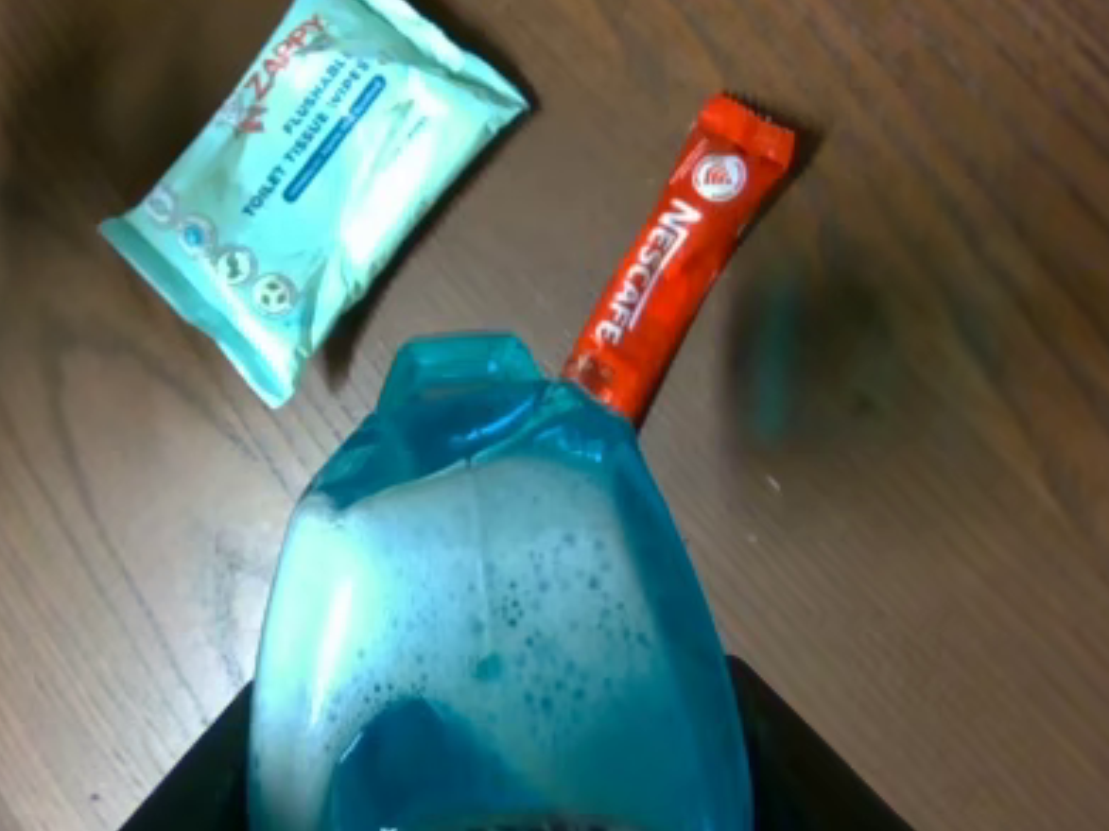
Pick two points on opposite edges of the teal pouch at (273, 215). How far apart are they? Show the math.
True size ≈ 12.1 cm
Endpoints: (188, 319), (431, 23)
Size in pixels = √((431 − 188)² + (319 − 23)²) = 383 px
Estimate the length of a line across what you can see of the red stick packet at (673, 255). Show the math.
True size ≈ 2.6 cm
Endpoints: (640, 237), (717, 279)
Size in pixels = √((717 − 640)² + (279 − 237)²) = 88 px
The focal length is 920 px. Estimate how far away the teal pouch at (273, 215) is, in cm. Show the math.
Distance = focal length × true size ÷ size in pixels = 920 × 12.1 ÷ 383 = 29.1 cm
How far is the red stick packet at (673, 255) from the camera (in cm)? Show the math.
Distance = focal length × true size ÷ size in pixels = 920 × 2.6 ÷ 88 = 27.2 cm
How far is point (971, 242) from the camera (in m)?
0.257
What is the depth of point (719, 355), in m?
0.278
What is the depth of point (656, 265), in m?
0.269
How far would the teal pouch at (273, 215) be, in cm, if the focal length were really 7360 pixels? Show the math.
Distance = focal length × true size ÷ size in pixels = 7360 × 12.1 ÷ 383 = 232.5 cm
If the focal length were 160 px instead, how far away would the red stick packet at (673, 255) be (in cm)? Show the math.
Distance = focal length × true size ÷ size in pixels = 160 × 2.6 ÷ 88 = 4.7 cm
